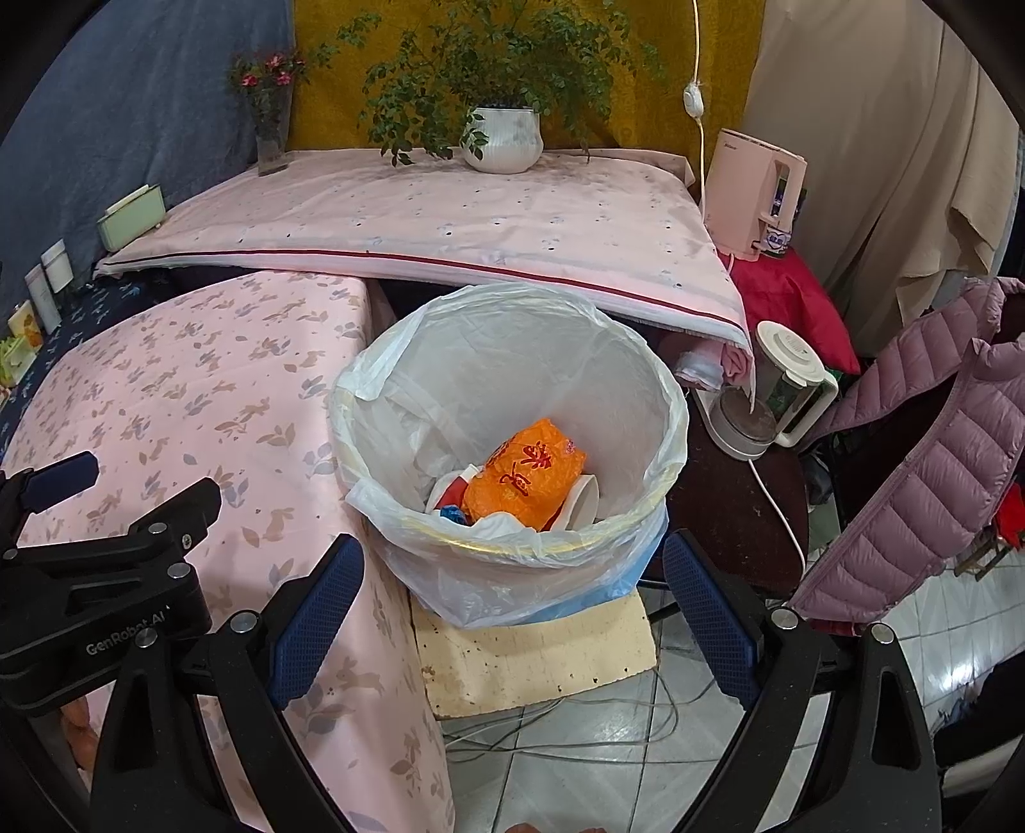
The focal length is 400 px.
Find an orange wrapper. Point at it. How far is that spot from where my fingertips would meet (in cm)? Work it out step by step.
Where the fingertips would meet: at (518, 540), depth: about 12.9 cm
Orange wrapper: at (526, 473), depth: about 39.8 cm
Forward = object depth - fingertip depth = 39.8 - 12.9 = 26.9 cm
Right of the fingertips: about 1.0 cm
Down from the fingertips: about 0.7 cm
Distance = sqrt(forward^2 + right^2 + down^2) = sqrt(26.9^2 + 1.0^2 + 0.7^2) = 26.9 cm
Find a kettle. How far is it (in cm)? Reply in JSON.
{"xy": [774, 391], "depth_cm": 52.9}
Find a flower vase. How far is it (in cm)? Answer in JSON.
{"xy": [271, 137], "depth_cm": 74.2}
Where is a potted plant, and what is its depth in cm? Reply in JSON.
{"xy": [502, 137], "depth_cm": 56.9}
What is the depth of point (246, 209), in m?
0.552
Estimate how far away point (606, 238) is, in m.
0.440
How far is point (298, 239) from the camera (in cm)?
39.9
